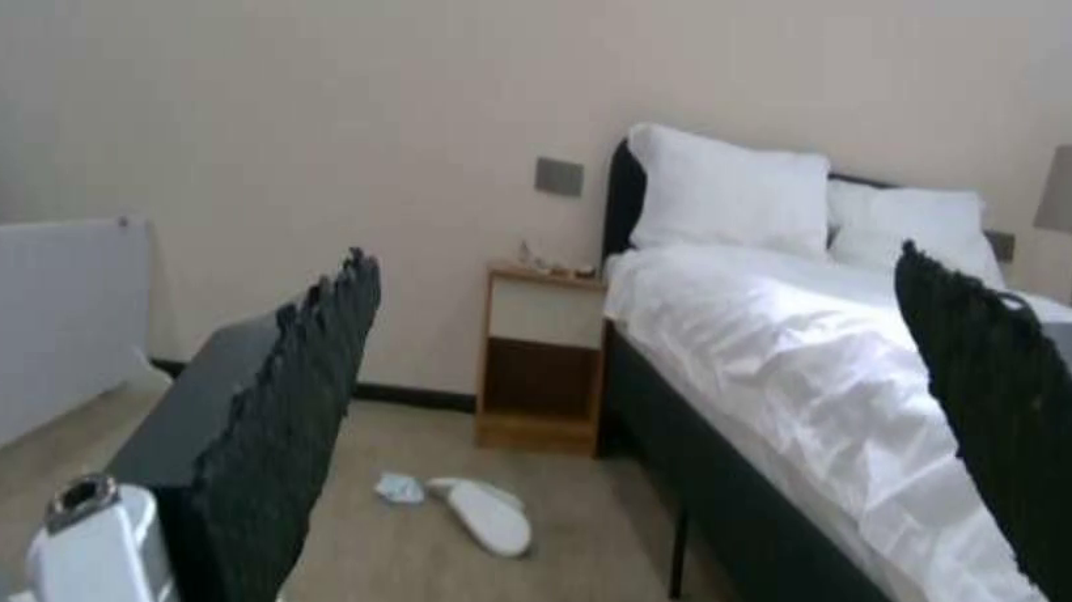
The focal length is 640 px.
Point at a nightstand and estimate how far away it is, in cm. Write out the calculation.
Location: (538, 394)
Edges: (482, 353), (603, 363)
Size in pixels = √((603 − 482)² + (363 − 353)²) = 121 px
Actual size ≈ 40.3 cm
Distance = focal length × actual size / size in pixels = 640 × 40.3 / 121 = 213.2 cm
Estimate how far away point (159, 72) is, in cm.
203.0
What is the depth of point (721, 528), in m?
1.193
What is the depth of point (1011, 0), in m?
2.498
